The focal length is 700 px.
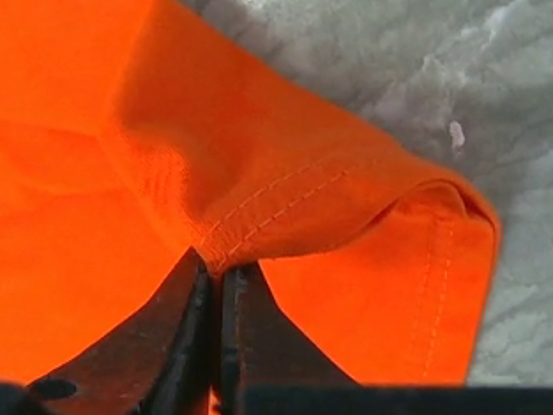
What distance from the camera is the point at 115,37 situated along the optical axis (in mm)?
206

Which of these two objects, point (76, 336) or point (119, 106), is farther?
point (76, 336)

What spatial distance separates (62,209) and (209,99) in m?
0.082

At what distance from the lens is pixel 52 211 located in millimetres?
238

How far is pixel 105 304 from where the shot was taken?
0.246m

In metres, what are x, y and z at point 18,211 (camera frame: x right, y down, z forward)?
(-0.091, 0.001, 0.242)

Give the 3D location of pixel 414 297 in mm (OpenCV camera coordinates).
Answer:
(40, 26, 207)

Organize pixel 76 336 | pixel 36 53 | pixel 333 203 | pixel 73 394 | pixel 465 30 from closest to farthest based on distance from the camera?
1. pixel 73 394
2. pixel 333 203
3. pixel 465 30
4. pixel 36 53
5. pixel 76 336

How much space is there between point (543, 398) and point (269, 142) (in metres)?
0.141

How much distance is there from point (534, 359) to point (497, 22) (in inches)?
3.86

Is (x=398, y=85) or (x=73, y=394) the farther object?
(x=398, y=85)

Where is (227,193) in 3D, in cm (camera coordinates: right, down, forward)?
(-1.1, -0.3, 15.8)

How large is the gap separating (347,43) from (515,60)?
4.4 centimetres

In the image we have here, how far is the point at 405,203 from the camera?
0.623ft

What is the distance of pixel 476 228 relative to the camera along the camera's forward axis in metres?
0.194

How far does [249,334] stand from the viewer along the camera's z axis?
0.308ft

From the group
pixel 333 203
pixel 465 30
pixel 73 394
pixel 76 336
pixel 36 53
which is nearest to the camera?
pixel 73 394

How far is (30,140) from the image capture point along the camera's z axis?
9.01 inches

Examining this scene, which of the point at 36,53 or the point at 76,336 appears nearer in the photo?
the point at 36,53

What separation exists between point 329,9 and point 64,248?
0.409 feet

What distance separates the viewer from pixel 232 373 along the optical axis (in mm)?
81

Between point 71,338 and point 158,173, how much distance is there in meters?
0.114

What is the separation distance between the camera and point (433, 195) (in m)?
0.184
